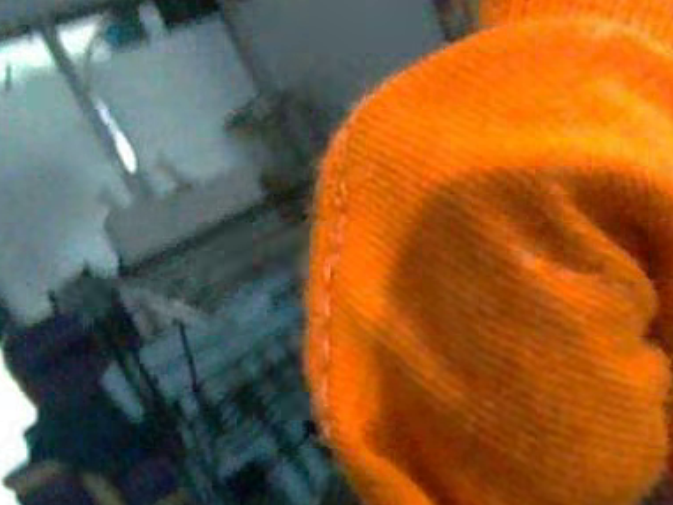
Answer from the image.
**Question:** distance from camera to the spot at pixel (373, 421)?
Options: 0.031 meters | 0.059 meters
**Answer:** 0.059 meters

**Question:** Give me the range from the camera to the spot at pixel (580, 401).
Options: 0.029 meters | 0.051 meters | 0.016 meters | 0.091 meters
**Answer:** 0.051 meters

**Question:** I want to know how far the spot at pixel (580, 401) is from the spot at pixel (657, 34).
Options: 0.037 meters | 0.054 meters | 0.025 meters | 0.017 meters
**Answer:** 0.037 meters

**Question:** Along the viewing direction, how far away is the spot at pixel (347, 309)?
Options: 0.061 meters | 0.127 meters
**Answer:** 0.061 meters

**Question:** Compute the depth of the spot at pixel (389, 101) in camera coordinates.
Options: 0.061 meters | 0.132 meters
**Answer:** 0.061 meters

